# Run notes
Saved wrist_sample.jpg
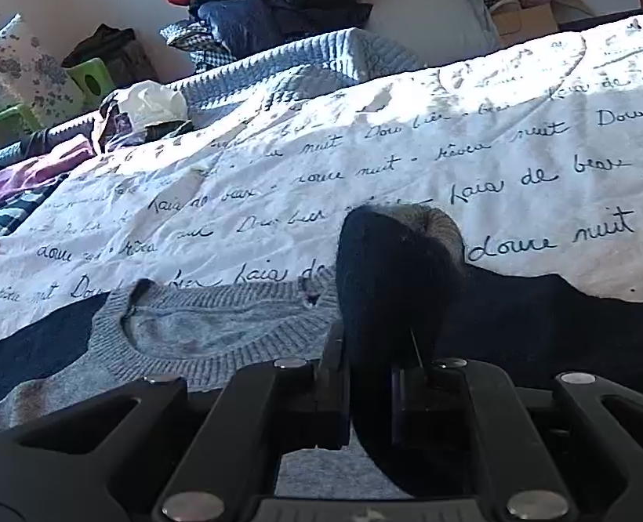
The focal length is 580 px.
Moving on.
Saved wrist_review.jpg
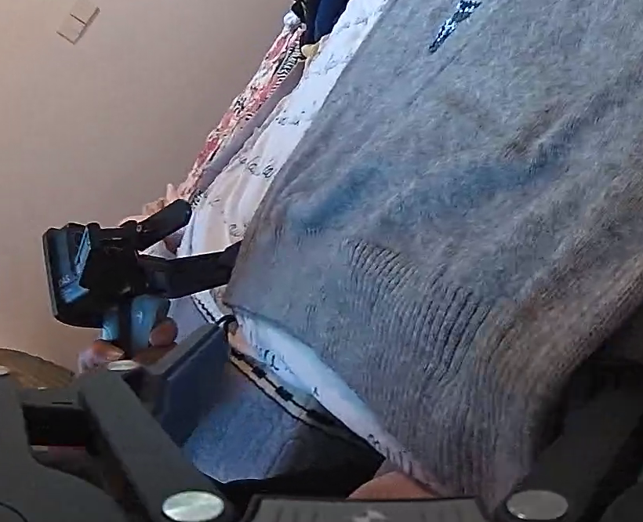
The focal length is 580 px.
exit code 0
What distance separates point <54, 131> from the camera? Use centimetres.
201.6cm
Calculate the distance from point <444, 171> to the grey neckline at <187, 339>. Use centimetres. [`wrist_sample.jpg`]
20.8cm
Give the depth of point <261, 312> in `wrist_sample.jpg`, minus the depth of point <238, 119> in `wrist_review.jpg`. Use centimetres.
-100.5cm
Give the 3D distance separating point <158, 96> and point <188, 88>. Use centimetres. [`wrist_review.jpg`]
12.1cm
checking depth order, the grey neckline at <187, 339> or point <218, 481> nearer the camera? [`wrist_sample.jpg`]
point <218, 481>
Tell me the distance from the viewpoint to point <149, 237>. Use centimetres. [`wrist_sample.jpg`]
50.0cm
